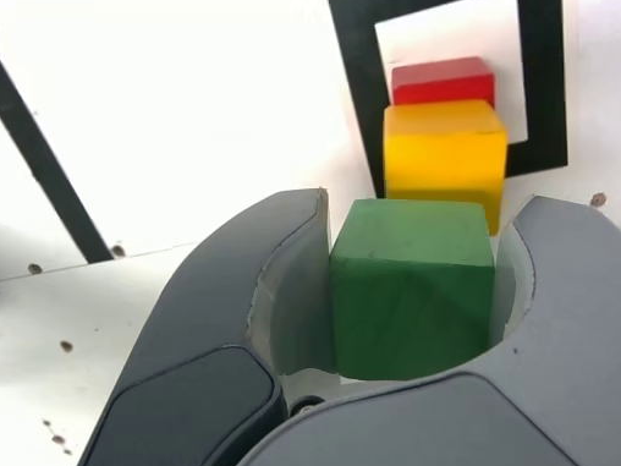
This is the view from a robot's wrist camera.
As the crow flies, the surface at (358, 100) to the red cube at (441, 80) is 53 mm.
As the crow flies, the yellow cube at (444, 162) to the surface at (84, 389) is 340 mm.
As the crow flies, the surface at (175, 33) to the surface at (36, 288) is 203 mm.
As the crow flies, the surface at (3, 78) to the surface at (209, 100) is 112 mm.
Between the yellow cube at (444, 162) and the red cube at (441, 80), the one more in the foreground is the yellow cube.
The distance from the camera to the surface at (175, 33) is 231 mm.
